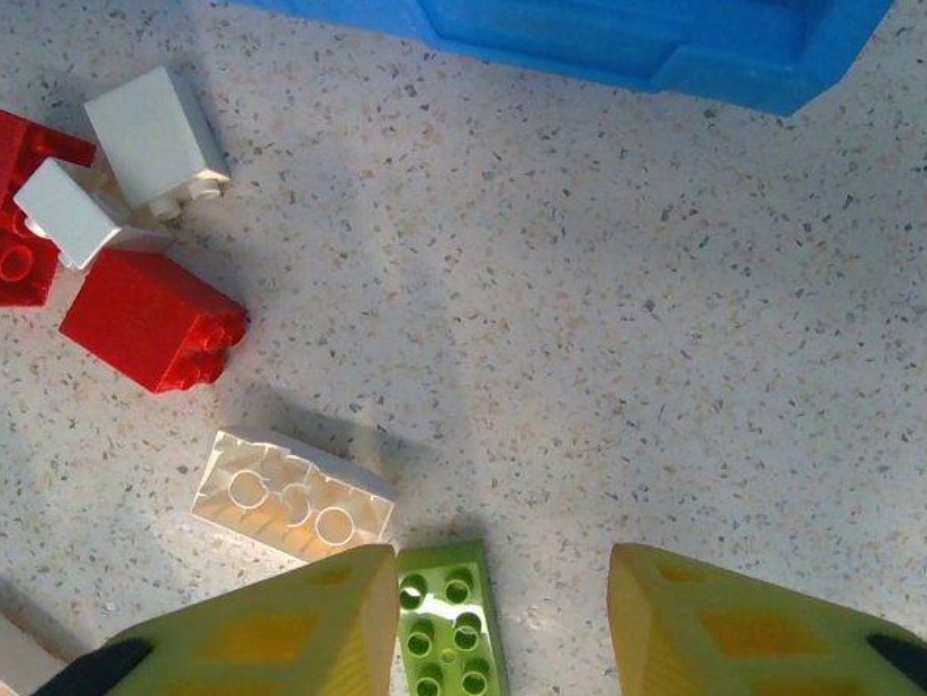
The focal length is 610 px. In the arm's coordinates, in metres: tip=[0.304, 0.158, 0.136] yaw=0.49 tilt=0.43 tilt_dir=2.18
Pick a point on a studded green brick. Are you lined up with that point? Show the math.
Studded green brick: at (447, 642)
Spot straight below the gripper: (519, 434)
Error right in the picture ≈ -0.025 m
Error up in the picture ≈ -0.067 m
Picture right, in the arm's axes = (cos(yaw), sin(yaw)) = (cos(0.49), sin(0.49)) = (0.882, 0.471)
Picture up, in the arm's axes = (-sin(yaw), cos(yaw)) = (-0.471, 0.882)
Move = error right × picture right + error up × picture up = -0.025 × (0.882, 0.471) + (-0.067) × (-0.471, 0.882) = (0.010, -0.071) m
New position = tip + move = (0.304, 0.158) + (0.010, -0.071) = (0.314, 0.087) m
Distance to move = √(0.010² + (-0.071)²) = 0.072 m
Lined up (within 0.02 m)? 0.072 ≥ 0.02, so no
